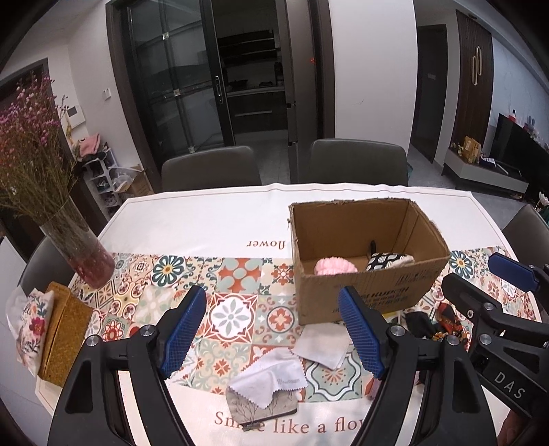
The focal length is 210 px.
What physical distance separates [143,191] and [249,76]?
2.64m

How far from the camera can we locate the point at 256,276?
43.0 cm

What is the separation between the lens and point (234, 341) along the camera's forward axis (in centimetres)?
33.2

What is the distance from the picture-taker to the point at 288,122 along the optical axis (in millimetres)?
1493

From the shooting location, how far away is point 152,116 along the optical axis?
1.33 metres

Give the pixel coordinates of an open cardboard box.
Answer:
(357,292)

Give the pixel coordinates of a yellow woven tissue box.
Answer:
(62, 329)

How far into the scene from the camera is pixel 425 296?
0.34 m

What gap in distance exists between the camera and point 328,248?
0.41 metres

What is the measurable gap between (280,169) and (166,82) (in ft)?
4.90

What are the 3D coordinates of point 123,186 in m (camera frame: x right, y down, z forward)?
(-1.247, -0.394, 1.421)

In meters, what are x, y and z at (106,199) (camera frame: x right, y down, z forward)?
(-1.557, -0.323, 1.525)

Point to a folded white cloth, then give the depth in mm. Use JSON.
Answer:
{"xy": [323, 347], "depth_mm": 306}

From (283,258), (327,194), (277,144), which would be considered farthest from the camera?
(277,144)

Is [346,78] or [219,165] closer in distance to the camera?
[219,165]

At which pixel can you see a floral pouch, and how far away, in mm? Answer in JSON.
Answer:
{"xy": [240, 405], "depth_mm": 240}

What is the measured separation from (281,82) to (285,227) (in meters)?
3.28

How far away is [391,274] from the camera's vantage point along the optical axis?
23.5 centimetres

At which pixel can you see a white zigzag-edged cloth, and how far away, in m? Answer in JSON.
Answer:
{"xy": [271, 377], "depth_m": 0.254}

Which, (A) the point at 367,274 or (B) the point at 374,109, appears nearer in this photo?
(A) the point at 367,274

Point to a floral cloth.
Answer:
(31, 329)

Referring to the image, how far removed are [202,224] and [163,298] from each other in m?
0.24

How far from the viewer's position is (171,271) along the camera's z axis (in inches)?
18.04
